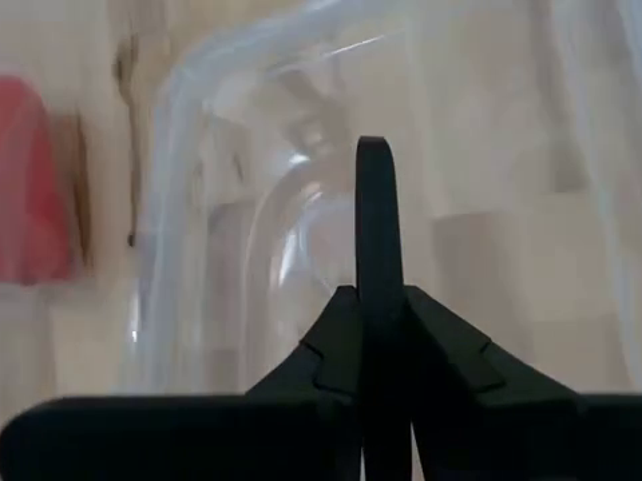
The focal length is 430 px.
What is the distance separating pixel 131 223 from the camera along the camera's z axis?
26.0cm

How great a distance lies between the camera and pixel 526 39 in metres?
0.251

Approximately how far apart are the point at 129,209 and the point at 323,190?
0.116 metres

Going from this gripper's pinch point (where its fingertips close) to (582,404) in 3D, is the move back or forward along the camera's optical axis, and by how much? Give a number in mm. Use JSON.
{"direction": "back", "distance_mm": 72}

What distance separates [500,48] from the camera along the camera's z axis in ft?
0.825

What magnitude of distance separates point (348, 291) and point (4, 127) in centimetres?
23.4

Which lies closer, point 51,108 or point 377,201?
point 377,201

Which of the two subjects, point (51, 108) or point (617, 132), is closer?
point (617, 132)

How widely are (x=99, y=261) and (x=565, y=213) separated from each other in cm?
26.7

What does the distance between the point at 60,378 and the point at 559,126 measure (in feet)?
1.046

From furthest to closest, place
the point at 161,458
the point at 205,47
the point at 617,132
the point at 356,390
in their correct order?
the point at 205,47
the point at 617,132
the point at 356,390
the point at 161,458

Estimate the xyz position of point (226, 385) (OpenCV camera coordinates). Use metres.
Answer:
(-0.052, 0.080, 0.241)

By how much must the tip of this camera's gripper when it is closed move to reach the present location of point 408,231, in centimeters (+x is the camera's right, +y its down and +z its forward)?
(3.4, -2.3, 13.4)

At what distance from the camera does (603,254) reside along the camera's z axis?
0.230 meters

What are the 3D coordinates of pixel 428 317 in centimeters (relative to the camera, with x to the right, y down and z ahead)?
(2.1, 1.5, 8.5)

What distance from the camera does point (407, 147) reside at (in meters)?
0.249

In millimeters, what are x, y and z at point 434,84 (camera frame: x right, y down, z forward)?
(67, -92, 253)

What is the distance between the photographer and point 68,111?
0.900 feet

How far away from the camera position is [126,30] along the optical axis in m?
0.278

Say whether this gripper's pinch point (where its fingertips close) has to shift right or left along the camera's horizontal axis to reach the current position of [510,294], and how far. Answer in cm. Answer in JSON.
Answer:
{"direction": "right", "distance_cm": 8.8}

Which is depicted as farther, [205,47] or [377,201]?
[205,47]

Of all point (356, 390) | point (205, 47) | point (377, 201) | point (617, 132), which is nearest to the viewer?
point (356, 390)

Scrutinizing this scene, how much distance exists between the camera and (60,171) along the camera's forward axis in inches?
10.17

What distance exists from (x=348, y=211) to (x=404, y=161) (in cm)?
4.4

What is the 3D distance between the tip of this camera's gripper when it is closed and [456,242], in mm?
144

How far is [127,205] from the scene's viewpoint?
0.860 ft

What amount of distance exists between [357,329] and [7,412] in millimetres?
264
